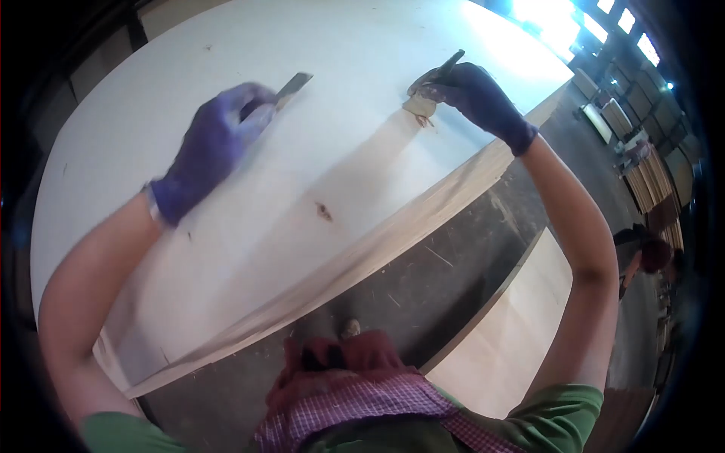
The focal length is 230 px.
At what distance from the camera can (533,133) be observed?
18.0 centimetres

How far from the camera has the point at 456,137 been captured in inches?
10.59

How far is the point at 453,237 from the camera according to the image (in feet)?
5.084

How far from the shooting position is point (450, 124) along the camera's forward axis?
11.01 inches

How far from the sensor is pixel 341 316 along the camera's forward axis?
1337 mm

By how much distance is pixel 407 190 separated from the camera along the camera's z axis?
9.21 inches

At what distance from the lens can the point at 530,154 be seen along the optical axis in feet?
0.618

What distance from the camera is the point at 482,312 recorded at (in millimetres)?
1167

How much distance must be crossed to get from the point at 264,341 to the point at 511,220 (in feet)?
6.808

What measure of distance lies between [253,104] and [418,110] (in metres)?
0.197

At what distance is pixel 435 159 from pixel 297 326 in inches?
52.20

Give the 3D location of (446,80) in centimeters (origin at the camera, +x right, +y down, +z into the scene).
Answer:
(10.7, -16.3, 22.2)

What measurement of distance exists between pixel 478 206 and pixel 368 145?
1.722 metres

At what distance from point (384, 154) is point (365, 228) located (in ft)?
0.292

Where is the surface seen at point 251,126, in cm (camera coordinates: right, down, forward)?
(-9.8, -8.8, 19.1)

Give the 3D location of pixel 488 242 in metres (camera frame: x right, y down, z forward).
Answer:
(1.024, 0.175, 1.582)

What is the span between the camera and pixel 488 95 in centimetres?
19.8

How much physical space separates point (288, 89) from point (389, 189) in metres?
0.158
